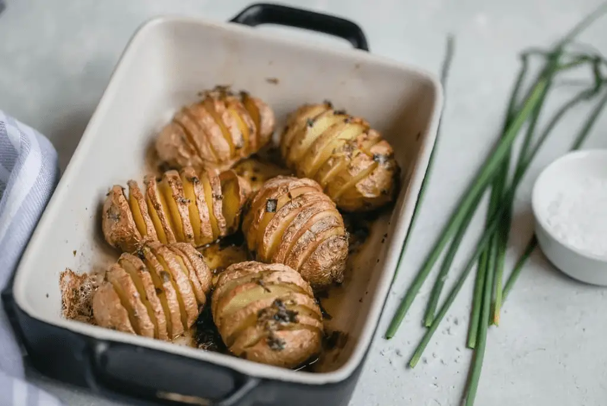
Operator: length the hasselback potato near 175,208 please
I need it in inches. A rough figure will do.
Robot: close to 3 in
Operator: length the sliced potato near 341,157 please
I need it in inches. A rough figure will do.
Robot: close to 3 in
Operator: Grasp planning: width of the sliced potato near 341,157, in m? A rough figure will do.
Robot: Close to 0.04 m.
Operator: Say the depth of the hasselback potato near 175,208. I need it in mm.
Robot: Estimated at 511 mm.
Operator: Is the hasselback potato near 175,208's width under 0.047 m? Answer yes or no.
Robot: Yes.
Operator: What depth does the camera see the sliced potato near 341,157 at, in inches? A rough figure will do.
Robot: The sliced potato near 341,157 sits about 21 in away.
